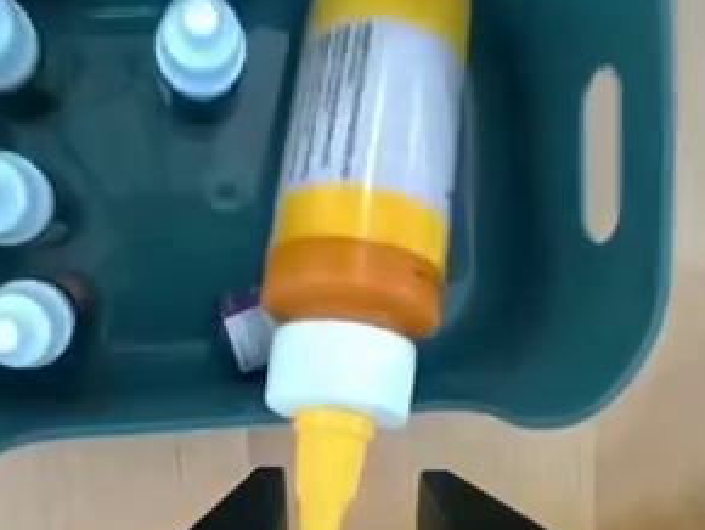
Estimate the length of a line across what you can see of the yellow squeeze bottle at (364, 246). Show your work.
Real size ≈ 3.3 cm
Opposite edges: (271, 238), (447, 254)
Size in the image = sqrt((447 - 271)^2 + (254 - 238)^2) = 177 px
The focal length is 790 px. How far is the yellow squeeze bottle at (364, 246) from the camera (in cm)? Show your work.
Depth = focal length * real size / size in the image = 790 * 3.3 / 177 = 14.7 cm
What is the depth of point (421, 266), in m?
0.144
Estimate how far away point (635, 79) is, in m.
0.148
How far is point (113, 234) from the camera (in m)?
0.188
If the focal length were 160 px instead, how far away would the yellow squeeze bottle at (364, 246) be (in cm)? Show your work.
Depth = focal length * real size / size in the image = 160 * 3.3 / 177 = 3.0 cm
